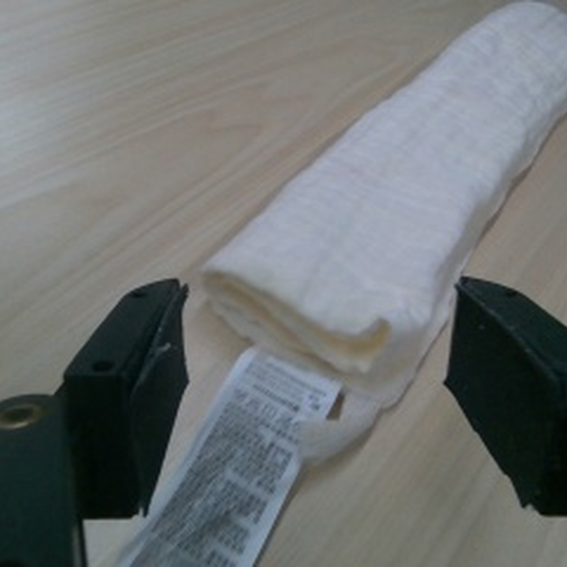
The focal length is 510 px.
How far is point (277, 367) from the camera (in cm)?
16.4
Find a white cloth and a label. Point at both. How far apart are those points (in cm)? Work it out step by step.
White cloth: pixel (329, 279), depth ≈ 16.5 cm
Label: pixel (209, 525), depth ≈ 13.5 cm
Gap across the image ≈ 7.4 cm
Depth gap = 16.5 − 13.5 = 3.0 cm
Straight-line distance = √(gap across the image² + depth gap²) = √(7.4² + 3.0²) = 8.0 cm
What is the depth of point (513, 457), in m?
0.079
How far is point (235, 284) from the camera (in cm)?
16.5
